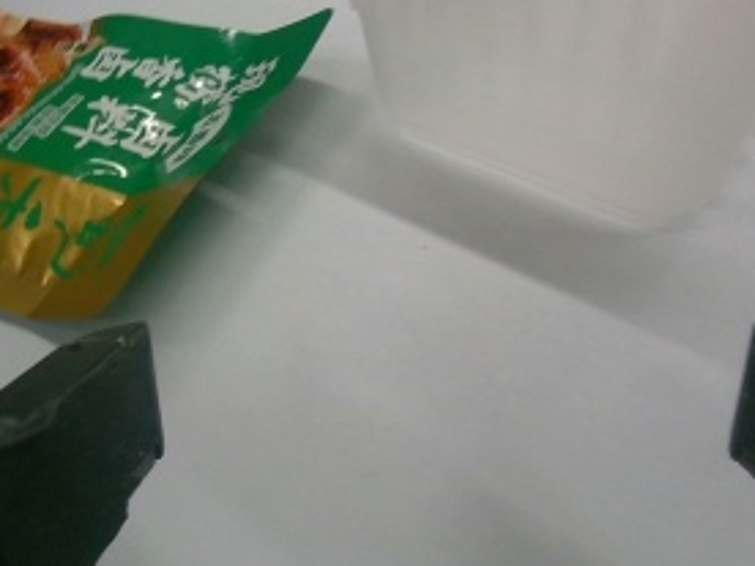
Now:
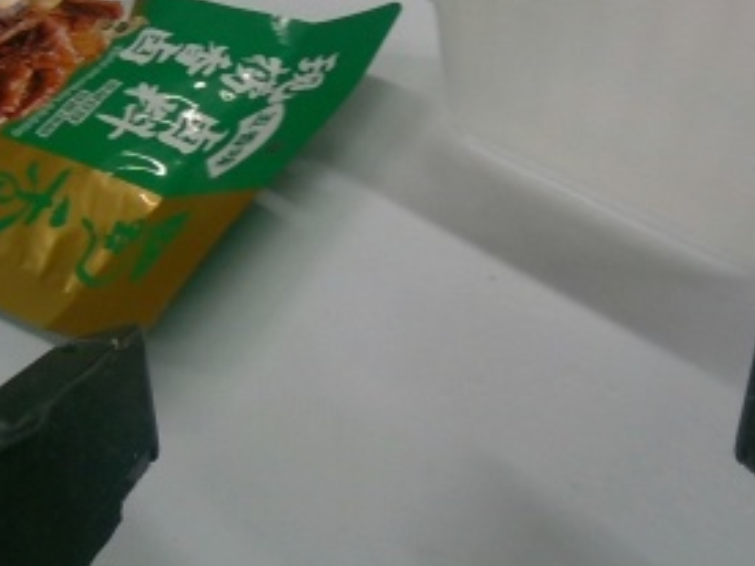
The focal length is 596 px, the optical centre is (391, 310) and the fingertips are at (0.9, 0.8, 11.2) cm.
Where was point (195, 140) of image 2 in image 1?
[154, 145]
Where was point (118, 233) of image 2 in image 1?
[88, 230]
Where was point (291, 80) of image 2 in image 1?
[238, 84]
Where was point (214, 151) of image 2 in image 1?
[171, 152]
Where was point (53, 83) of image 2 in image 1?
[20, 102]
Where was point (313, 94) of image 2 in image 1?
[255, 93]
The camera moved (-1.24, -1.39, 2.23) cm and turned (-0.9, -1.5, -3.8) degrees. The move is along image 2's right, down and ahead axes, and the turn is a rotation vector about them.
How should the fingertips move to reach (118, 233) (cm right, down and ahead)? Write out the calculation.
Same point in image 1: (88, 230)
Lens distortion: small
Corrected for the turn = (88, 230) rotated by (0.9, 1.5, 3.8) degrees = (113, 202)
Disparity in y = 202 − 233 = -31 px
Pixels from centre = 202 − 310 = -108 px
Depth = (focal length × move down − pixels from centre × move ahead) / disparity = (596 × (-1.39) − (-108) × 2.23) / (-31) = (-828.44 − (-240.84)) / (-31) = -587.6 / (-31) = 19.0 cm
Right of the camera = (x − centre x) × depth / focal length = (118 − 391) × 19.0 / 596 = -8.7 cm
Down from the camera = (y − centre y) × depth / focal length = (233 − 310) × 19.0 / 596 = -2.5 cm
Offset = (right, down, depth) − fingertips = (-8.7, -2.5, 19.0) − (0.9, 0.8, 11.2) = (-9.6, -3.3, 7.8) cm
Would the fingertips close on that exact spot? no
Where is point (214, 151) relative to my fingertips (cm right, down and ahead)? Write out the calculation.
Same point in image 1: (171, 152)
Lens distortion: small
Corrected for the turn = (171, 152) rotated by (0.9, 1.5, 3.8) degrees = (199, 130)
Disparity in y = 130 − 151 = -21 px
Pixels from centre = 130 − 310 = -180 px
Depth = (focal length × move down − pixels from centre × move ahead) / disparity = (596 × (-1.39) − (-180) × 2.23) / (-21) = (-828.44 − (-401.4)) / (-21) = -427.04 / (-21) = 20.3 cm
Right of the camera = (x − centre x) × depth / focal length = (214 − 391) × 20.3 / 596 = -6.0 cm
Down from the camera = (y − centre y) × depth / focal length = (151 − 310) × 20.3 / 596 = -5.4 cm
Offset = (right, down, depth) − fingertips = (-6.0, -5.4, 20.3) − (0.9, 0.8, 11.2) = (-6.9, -6.2, 9.1) cm
Would the fingertips close on that exact spot? no
